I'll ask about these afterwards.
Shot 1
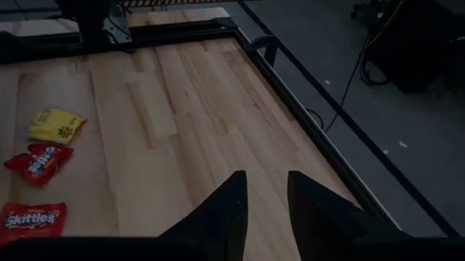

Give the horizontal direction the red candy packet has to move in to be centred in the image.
Right
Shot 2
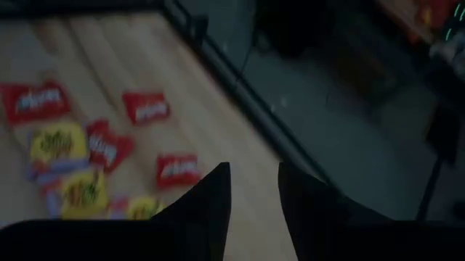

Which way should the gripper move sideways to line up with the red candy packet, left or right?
Left
